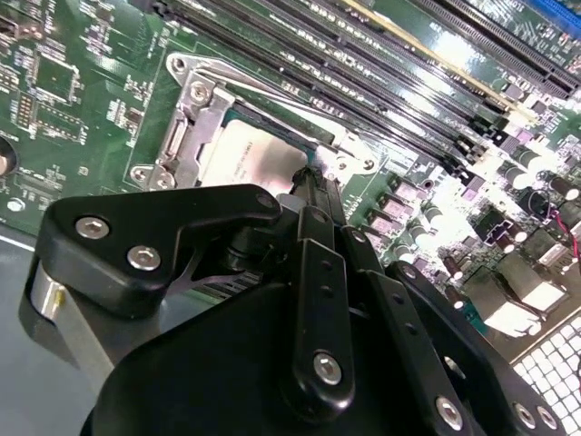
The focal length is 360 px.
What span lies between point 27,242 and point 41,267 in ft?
0.48

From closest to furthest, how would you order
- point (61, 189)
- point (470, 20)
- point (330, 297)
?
point (330, 297), point (470, 20), point (61, 189)

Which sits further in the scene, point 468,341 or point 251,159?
point 251,159

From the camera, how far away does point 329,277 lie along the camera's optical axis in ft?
0.30

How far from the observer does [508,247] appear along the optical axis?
18.0 cm

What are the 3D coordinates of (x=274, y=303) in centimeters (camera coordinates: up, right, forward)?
(-2.1, -0.3, 8.4)

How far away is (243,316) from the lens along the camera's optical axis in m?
0.08

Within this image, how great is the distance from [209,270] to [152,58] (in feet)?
0.32

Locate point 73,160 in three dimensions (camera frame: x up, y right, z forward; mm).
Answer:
(26, -104, 172)

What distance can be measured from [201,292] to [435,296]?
141mm

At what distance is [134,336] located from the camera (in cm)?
7.1

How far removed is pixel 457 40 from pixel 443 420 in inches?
5.42

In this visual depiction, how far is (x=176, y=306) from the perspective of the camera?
20.7cm

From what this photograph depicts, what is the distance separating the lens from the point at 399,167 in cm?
17.2

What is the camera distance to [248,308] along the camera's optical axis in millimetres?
80

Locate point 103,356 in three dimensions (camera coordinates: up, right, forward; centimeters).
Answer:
(-2.6, -3.4, 6.6)

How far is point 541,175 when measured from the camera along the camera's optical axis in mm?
173

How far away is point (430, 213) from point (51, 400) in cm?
28.1

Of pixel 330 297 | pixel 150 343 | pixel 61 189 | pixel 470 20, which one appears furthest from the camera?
pixel 61 189

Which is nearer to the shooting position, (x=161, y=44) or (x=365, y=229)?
(x=161, y=44)

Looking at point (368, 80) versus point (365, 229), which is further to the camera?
point (365, 229)

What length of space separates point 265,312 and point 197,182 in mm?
103

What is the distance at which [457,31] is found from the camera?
0.14m
